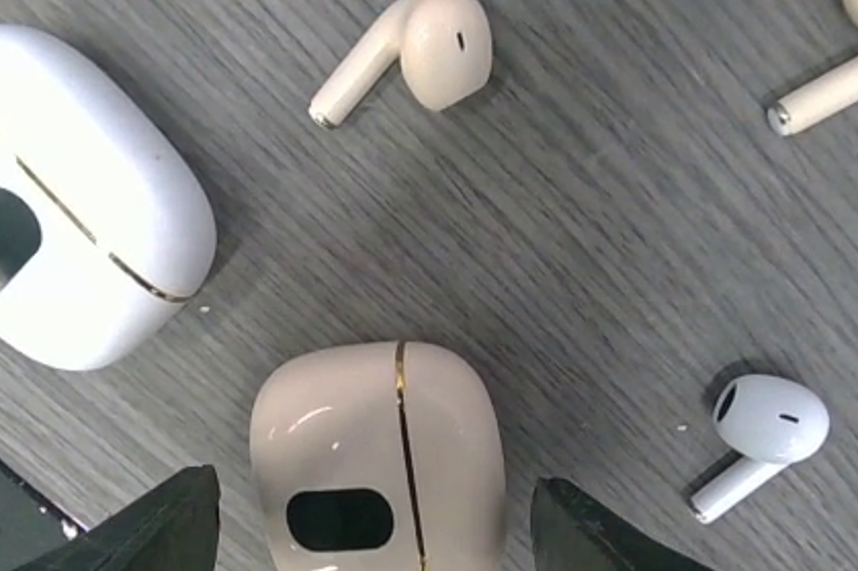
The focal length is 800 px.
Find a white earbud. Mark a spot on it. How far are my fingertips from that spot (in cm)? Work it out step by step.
Where the fingertips would meet: at (371, 497), depth: about 14.9 cm
White earbud: at (435, 27), depth: about 11.9 cm
Forward = object depth - fingertip depth = 11.9 - 14.9 = -3.0 cm
Right of the fingertips: about 1.0 cm
Down from the fingertips: about -7.3 cm
Distance = sqrt(forward^2 + right^2 + down^2) = sqrt((-3.0)^2 + 1.0^2 + (-7.3)^2) = 8.0 cm
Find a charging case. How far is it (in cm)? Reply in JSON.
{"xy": [29, 185], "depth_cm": 12.1}
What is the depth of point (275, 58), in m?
0.133
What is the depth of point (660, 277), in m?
0.140
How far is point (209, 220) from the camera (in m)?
0.134
